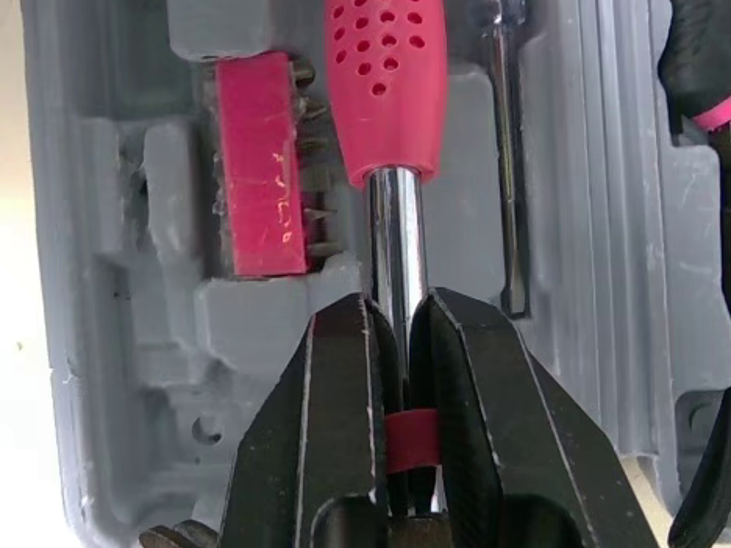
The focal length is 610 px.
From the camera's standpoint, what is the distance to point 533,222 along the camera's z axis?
132mm

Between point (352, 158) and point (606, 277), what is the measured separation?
0.204 ft

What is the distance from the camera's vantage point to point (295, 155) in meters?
0.13

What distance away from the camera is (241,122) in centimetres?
12.9

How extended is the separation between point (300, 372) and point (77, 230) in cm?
8.6

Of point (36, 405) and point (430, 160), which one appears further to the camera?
point (36, 405)

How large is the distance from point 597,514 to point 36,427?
0.14 metres

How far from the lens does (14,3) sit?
0.14m

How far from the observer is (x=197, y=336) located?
0.14 m

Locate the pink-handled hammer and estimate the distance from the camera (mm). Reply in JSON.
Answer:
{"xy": [385, 41], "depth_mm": 103}

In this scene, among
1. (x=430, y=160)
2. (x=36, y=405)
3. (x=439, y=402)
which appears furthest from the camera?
(x=36, y=405)

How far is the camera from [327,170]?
5.29 inches

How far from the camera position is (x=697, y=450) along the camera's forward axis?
0.439 ft

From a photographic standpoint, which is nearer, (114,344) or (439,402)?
(439,402)

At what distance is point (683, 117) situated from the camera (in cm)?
12.9

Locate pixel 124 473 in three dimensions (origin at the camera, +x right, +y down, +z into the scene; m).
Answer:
(-0.055, 0.045, 0.135)

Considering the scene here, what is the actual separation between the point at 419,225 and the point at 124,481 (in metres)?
0.09

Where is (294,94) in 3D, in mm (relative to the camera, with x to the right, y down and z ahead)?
(-15, -38, 130)
